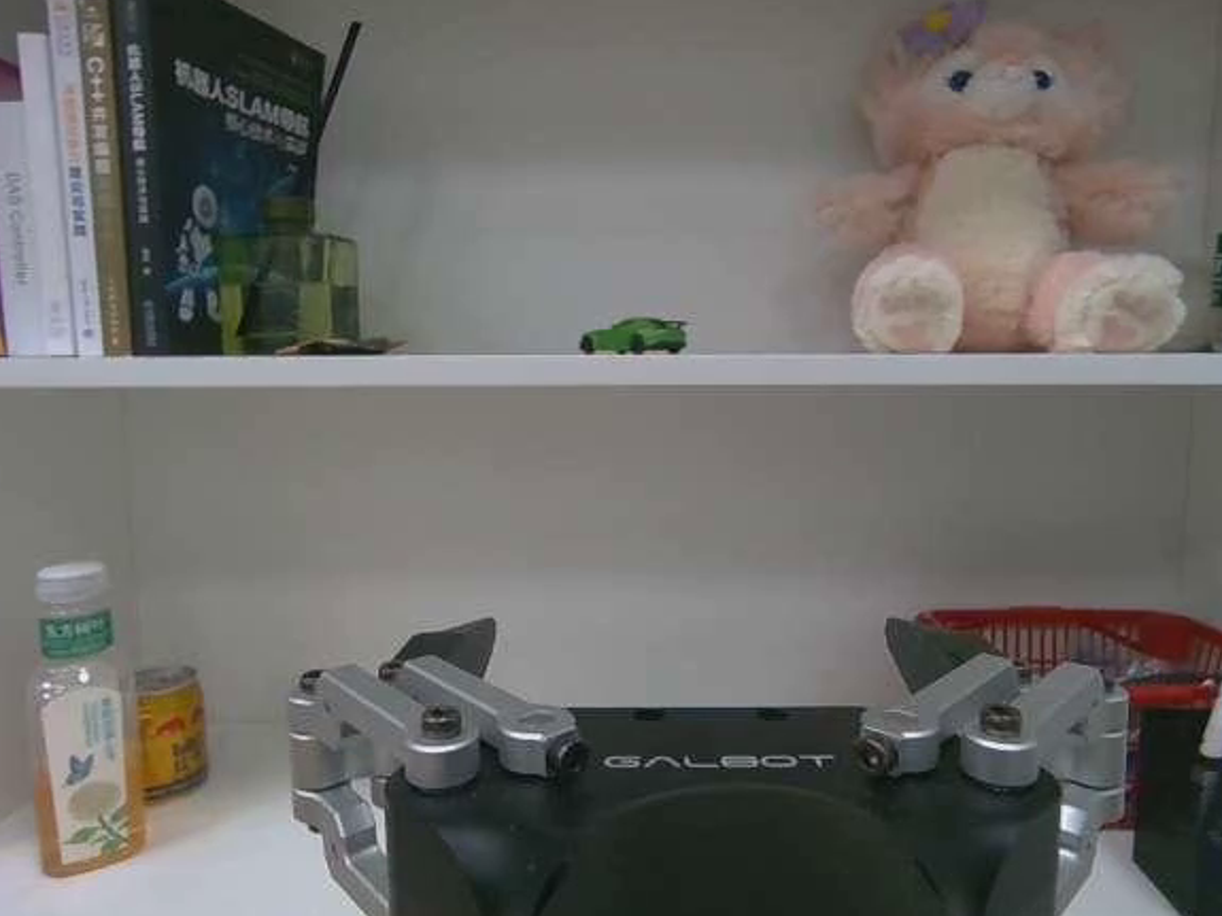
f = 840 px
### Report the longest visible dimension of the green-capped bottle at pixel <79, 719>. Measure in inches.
8.2

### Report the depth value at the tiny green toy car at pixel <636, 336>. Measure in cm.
55.1

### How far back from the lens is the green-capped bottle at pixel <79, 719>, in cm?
54.5

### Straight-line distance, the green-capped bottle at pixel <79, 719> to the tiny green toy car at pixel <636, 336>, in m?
0.445

